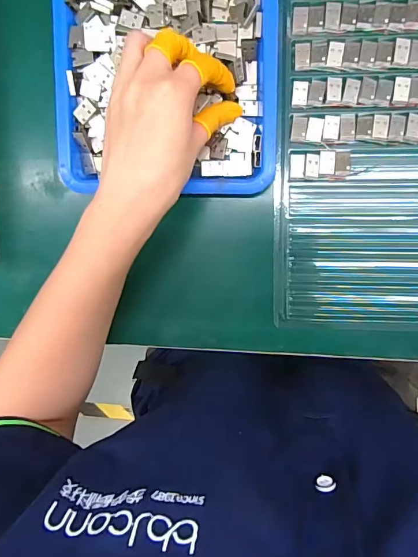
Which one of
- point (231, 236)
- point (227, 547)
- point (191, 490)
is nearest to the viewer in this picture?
point (227, 547)

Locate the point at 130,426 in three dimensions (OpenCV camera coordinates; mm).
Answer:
(-53, 101, 284)

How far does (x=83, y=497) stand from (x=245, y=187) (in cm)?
22.6

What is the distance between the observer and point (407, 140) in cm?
30.0

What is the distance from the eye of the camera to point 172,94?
24.2 centimetres

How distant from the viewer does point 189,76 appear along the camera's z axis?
0.811ft

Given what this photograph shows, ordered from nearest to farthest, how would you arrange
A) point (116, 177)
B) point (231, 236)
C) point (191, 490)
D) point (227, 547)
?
point (227, 547), point (191, 490), point (116, 177), point (231, 236)

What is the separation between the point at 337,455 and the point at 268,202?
194 millimetres

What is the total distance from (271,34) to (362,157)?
117mm

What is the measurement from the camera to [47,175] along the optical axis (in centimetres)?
35.5

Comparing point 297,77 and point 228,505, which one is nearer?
point 228,505

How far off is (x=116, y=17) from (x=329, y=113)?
0.595 ft

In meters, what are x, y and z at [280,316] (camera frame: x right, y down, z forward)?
(0.062, 0.031, 0.338)

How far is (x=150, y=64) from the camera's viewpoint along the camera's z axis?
0.837ft

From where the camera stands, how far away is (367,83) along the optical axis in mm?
296

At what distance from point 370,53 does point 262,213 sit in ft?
0.487

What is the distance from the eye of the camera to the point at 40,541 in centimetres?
19.5

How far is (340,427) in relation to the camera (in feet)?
0.837

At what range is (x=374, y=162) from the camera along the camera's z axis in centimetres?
30.7

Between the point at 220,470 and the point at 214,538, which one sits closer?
the point at 214,538

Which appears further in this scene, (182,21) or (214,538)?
(182,21)

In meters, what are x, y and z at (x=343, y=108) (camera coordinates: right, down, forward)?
(0.107, -0.136, 0.304)

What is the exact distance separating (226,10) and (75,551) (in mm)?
359
